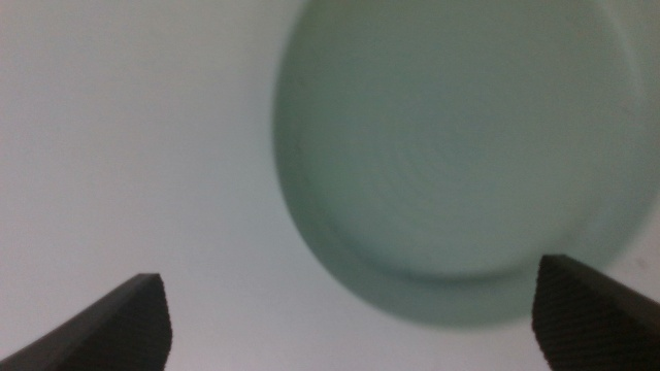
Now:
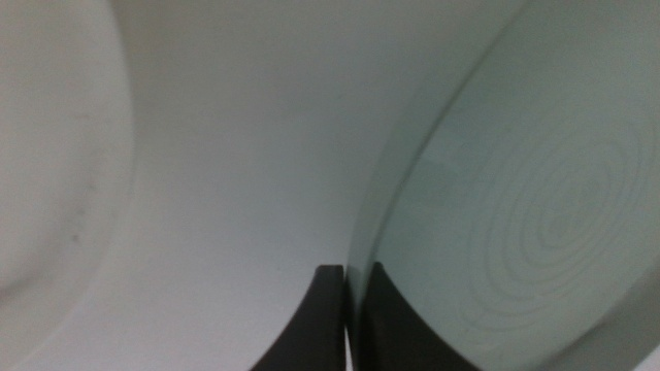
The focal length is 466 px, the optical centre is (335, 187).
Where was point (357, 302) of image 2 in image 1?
on the gripper
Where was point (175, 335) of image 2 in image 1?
out of view
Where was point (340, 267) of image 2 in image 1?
on the gripper
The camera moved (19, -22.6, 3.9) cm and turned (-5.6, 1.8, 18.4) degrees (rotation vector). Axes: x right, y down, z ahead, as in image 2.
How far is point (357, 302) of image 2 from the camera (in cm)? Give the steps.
Match in image 1: it moves with the camera, so can't triangulate
Depth by eye ≈ 10.6 cm
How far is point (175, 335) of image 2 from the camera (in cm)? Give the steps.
Match in image 1: out of view, so can't triangulate
Depth by eye ≈ 16.1 cm
